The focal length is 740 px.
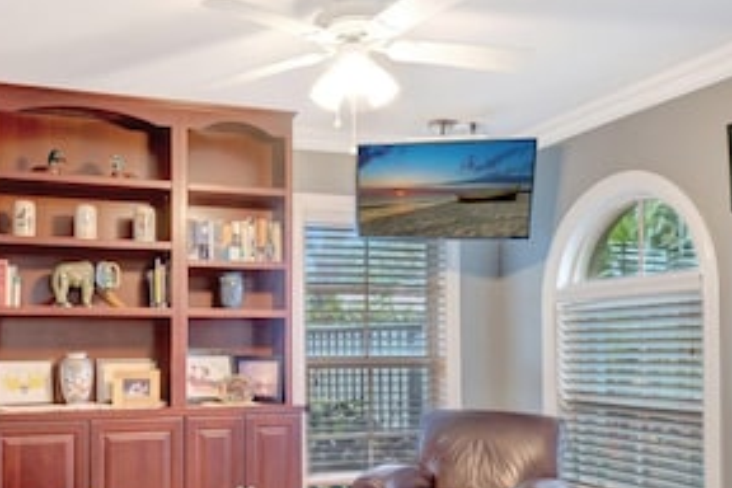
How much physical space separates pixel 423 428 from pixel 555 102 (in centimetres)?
190

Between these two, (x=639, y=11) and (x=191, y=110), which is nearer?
(x=639, y=11)

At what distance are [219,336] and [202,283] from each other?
0.33 m

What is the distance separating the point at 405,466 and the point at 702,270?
1691 millimetres

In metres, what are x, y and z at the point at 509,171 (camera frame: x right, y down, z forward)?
(0.74, -0.37, 4.26)

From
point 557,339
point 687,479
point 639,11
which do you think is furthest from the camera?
point 557,339

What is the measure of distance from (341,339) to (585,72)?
6.58 ft

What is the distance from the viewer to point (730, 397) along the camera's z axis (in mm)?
3547

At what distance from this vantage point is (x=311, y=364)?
179 inches

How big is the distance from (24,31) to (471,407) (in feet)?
11.1

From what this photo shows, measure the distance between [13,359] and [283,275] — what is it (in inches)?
60.2

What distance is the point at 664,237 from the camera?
4079 mm

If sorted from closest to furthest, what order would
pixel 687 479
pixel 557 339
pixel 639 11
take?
pixel 639 11, pixel 687 479, pixel 557 339

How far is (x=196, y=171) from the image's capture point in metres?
4.26

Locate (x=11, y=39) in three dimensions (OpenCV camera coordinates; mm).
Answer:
(-1474, -842, 3004)

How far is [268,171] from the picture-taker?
4.45m

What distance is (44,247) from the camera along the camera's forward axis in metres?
3.77

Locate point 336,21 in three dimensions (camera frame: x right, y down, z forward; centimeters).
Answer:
(-12, -76, 270)

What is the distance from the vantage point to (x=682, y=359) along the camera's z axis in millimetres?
3863

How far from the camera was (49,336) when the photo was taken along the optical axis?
149 inches

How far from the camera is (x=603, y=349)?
14.1 feet

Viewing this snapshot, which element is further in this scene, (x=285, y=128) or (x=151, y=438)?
(x=285, y=128)
